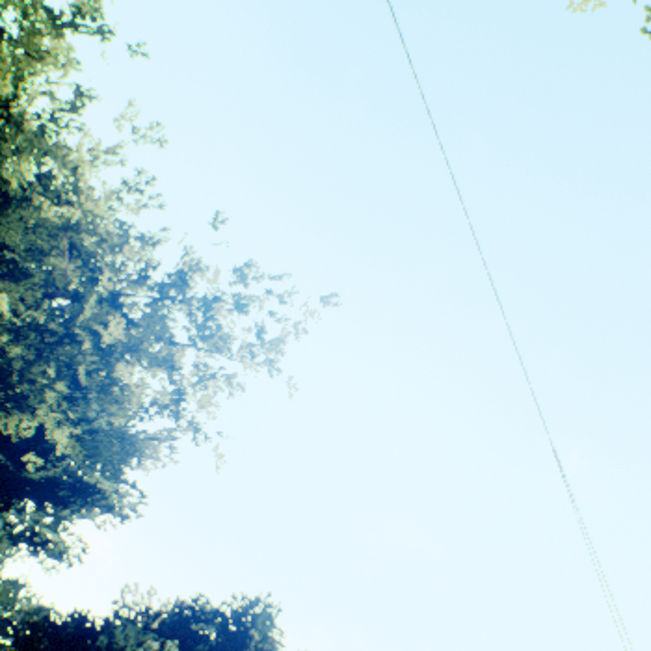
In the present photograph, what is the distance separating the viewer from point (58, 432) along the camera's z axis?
20442mm

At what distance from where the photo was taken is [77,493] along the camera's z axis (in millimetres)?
51420

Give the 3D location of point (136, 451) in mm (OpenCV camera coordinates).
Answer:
(-16881, 12036, 56112)

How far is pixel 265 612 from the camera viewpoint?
202 feet

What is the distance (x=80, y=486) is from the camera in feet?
169

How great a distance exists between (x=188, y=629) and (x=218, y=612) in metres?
3.36

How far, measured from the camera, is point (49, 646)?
58.7 m

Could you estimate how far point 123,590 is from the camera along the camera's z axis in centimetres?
6744

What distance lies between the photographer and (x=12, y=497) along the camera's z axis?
176 feet

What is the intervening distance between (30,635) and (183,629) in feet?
48.4

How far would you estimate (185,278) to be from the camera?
21.3 m

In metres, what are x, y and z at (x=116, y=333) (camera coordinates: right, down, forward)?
(-5.64, 0.43, 17.56)

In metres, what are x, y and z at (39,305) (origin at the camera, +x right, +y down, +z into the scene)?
(-8.76, -0.35, 20.35)

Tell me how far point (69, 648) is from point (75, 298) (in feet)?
165

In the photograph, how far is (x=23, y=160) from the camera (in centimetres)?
2314
